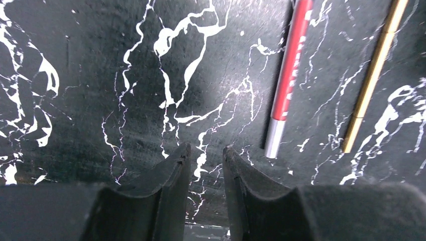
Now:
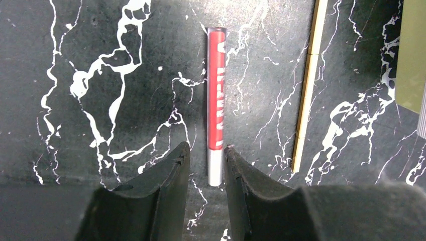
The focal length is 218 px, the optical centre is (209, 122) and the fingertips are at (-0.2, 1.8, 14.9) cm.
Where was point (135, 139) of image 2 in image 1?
[203, 104]
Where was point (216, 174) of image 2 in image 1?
[274, 147]
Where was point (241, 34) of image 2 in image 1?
[324, 6]
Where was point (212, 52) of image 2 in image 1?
[298, 20]
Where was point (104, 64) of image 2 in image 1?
[191, 23]
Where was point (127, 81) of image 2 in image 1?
[209, 43]
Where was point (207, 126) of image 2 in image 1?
[275, 96]
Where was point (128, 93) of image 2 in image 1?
[207, 55]
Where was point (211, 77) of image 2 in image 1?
[290, 46]
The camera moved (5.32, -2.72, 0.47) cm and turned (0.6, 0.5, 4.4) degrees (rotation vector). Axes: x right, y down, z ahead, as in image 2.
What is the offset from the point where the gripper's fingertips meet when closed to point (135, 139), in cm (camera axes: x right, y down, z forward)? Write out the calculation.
In image 1: (203, 104)
Lens distortion: small
Corrected for the turn = (203, 104) rotated by (-0.6, -0.5, -4.4) degrees = (200, 107)
Disparity in x = 200 - 135 = 65 px
Pixels from centre = 200 - 209 = -9 px
Depth = (focal length × move right - pixels from centre × move ahead) / disparity = (218 × 5.32 - (-9) × 0.47) / 65 = (1159.76 - (-4.23)) / 65 = 1163.99 / 65 = 17.9 cm
Right of the camera = (x - centre x) × depth / focal length = (135 - 209) × 17.9 / 218 = -6.1 cm
Down from the camera = (y - centre y) × depth / focal length = (139 - 122) × 17.9 / 218 = 1.4 cm
Offset = (right, down, depth) - fingertips = (-6.1, 1.4, 17.9) - (-0.2, 1.8, 14.9) = (-5.9, -0.4, 3.0) cm
Between the fingers? no
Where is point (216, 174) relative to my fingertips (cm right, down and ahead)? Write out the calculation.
In image 1: (274, 147)
Lens distortion: small
Corrected for the turn = (274, 147) rotated by (-0.6, -0.5, -4.4) degrees = (274, 144)
Disparity in x = 274 - 216 = 58 px
Pixels from centre = 274 - 209 = 65 px
Depth = (focal length × move right - pixels from centre × move ahead) / disparity = (218 × 5.32 - 65 × 0.47) / 58 = (1159.76 - 30.55) / 58 = 1129.21 / 58 = 19.5 cm
Right of the camera = (x - centre x) × depth / focal length = (216 - 209) × 19.5 / 218 = 0.6 cm
Down from the camera = (y - centre y) × depth / focal length = (174 - 122) × 19.5 / 218 = 4.7 cm
Offset = (right, down, depth) - fingertips = (0.6, 4.7, 19.5) - (-0.2, 1.8, 14.9) = (0.8, 2.9, 4.6) cm
Between the fingers? no
